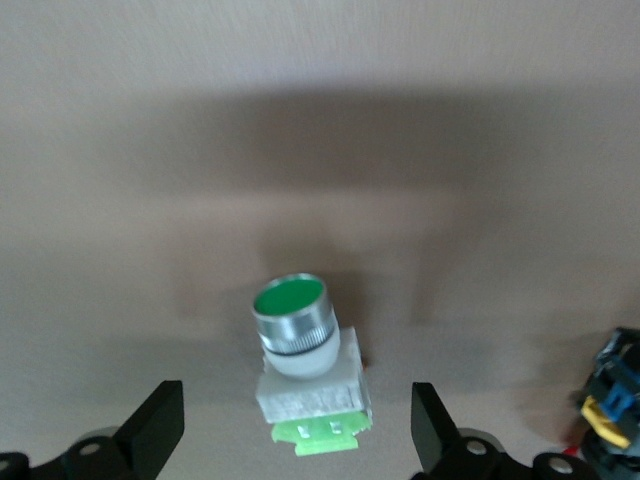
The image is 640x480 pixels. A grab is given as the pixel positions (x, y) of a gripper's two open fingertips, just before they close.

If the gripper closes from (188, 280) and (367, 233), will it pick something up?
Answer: No

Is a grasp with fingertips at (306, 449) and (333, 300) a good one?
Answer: No

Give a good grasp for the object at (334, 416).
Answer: [[237, 363], [386, 339]]

